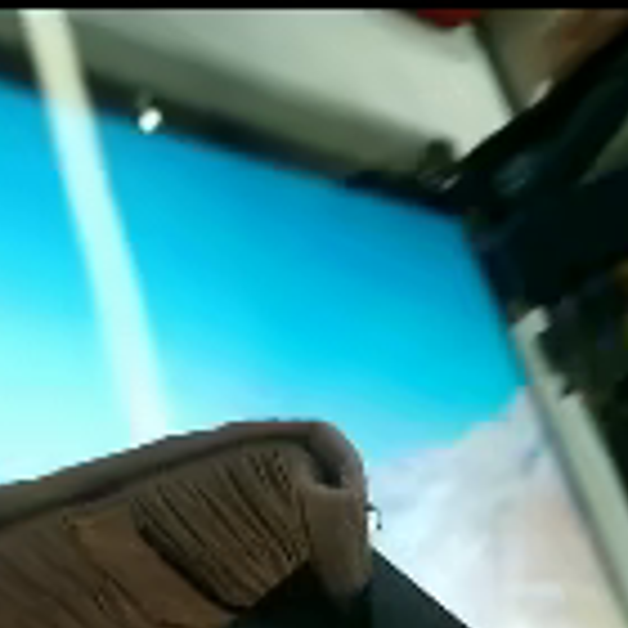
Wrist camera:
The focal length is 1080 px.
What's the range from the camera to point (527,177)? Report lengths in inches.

The camera is 56.1 inches from point (527,177).

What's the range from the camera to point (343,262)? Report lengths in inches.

The camera is 42.5 inches from point (343,262).

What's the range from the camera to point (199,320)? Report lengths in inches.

The camera is 34.3 inches from point (199,320).

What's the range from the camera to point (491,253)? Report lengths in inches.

The camera is 52.5 inches from point (491,253).

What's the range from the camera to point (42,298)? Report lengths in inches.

The camera is 30.2 inches from point (42,298).

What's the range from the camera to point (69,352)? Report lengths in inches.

The camera is 29.6 inches from point (69,352).

